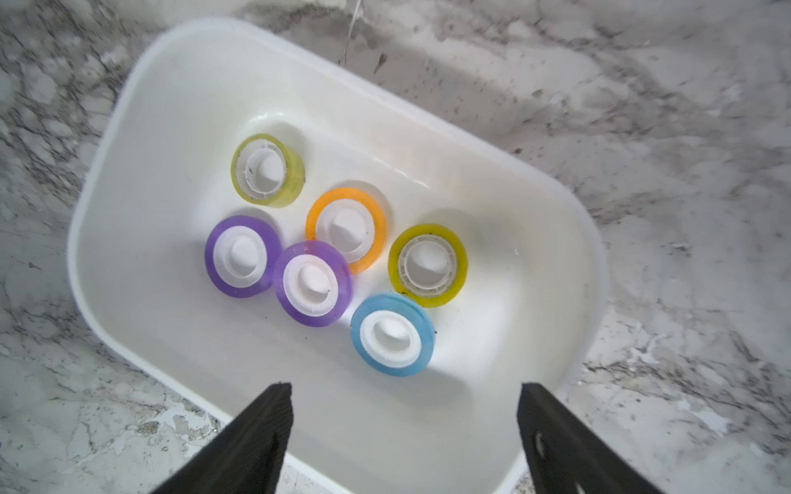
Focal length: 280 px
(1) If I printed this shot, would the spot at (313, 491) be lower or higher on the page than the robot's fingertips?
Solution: Lower.
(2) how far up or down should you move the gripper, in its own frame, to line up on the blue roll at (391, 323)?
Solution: 40 millimeters down.
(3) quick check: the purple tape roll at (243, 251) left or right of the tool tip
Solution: Left.
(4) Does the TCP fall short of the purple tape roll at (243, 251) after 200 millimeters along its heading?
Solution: No.
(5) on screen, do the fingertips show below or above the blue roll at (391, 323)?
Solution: Below.
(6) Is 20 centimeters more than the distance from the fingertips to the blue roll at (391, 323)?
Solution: Yes.
